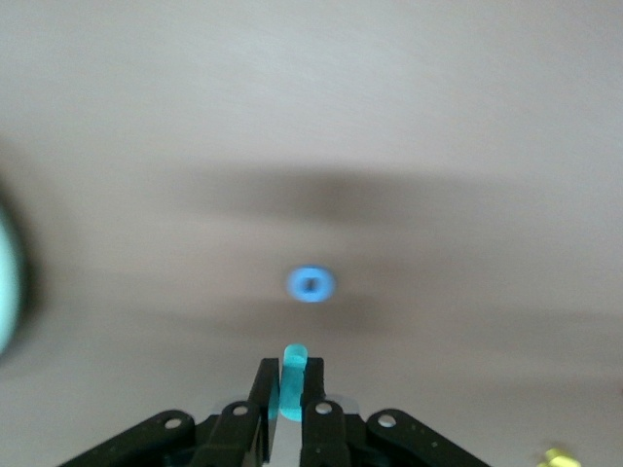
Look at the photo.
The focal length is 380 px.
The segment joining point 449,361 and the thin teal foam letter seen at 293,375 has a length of 16.4 cm.
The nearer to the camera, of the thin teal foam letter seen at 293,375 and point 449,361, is the thin teal foam letter seen at 293,375.
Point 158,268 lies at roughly 25.5 cm from the camera.
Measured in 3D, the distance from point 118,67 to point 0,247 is 13.0 cm.
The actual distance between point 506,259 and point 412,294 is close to 6.6 cm.
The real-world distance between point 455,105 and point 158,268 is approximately 21.6 cm.
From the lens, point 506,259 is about 24.8 cm away.
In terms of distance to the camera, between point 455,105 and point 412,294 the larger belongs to point 412,294.
